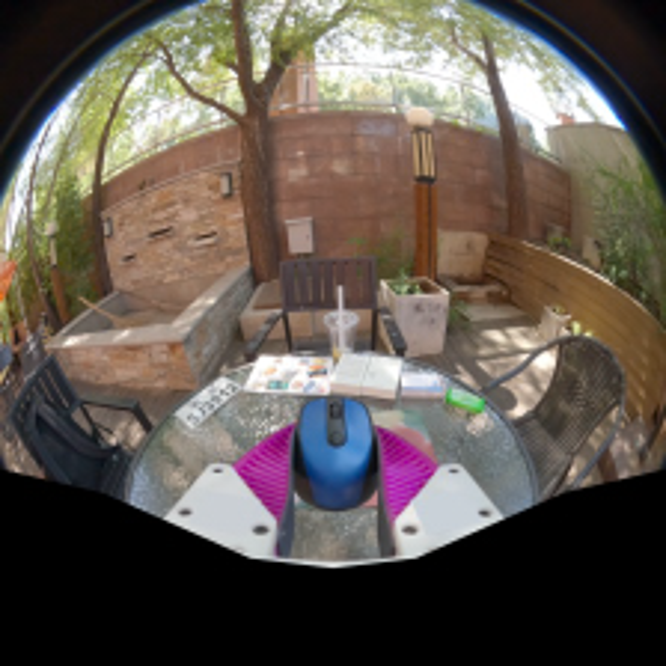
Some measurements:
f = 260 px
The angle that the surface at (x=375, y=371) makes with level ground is 1 degree.
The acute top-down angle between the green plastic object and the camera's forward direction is 52 degrees.
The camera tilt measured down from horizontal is 29 degrees.
